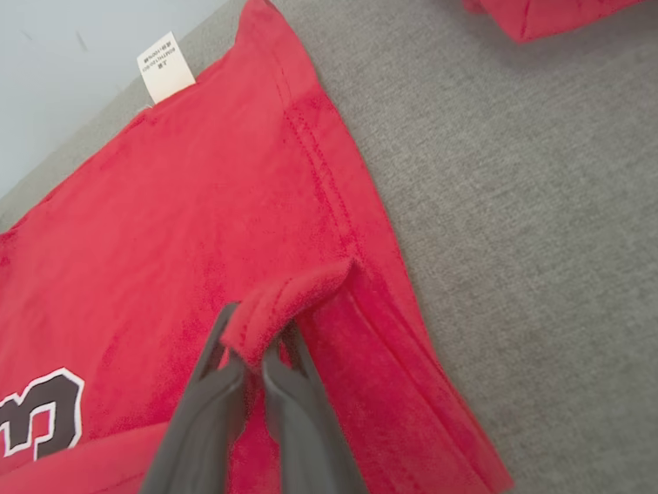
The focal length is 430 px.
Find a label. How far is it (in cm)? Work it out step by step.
Pixel: (162, 64)
Edges: (143, 78), (183, 58)
Span in the image = √((183 − 143)² + (78 − 58)²) = 45 px
Actual span ≈ 2.6 cm
Depth = focal length × actual span ÷ span in the image = 430 × 2.6 ÷ 45 = 24.8 cm
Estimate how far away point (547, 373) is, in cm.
10.6
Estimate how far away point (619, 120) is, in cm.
11.7
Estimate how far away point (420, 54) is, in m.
0.163
